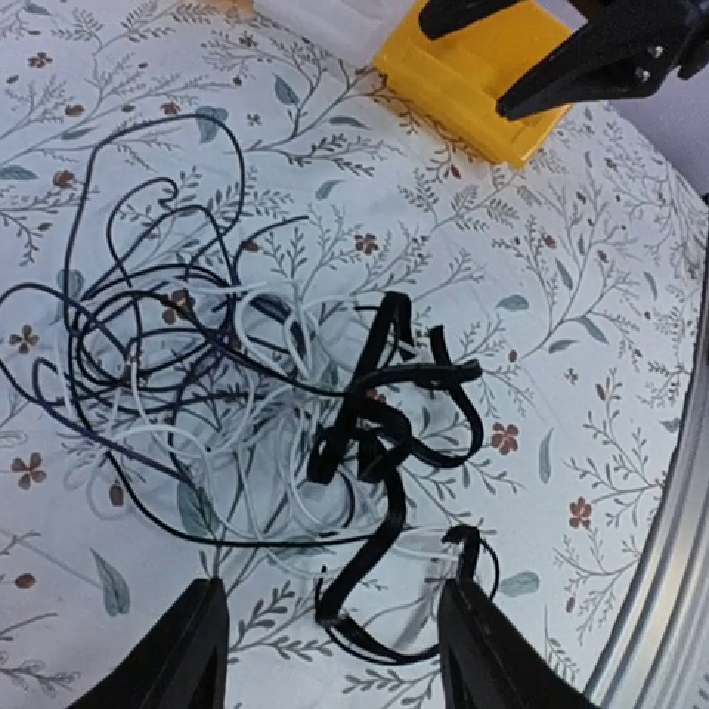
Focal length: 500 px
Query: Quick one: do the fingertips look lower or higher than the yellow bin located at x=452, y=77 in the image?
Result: In the image, the fingertips appear lower than the yellow bin located at x=452, y=77.
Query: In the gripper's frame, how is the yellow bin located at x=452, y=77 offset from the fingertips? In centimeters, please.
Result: Move the gripper 7.6 centimeters right, 12.1 centimeters up and 27.0 centimeters forward.
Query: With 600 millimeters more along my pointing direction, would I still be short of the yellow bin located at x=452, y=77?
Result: No
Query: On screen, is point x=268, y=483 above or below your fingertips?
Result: In the picture, point x=268, y=483 is above the fingertips.
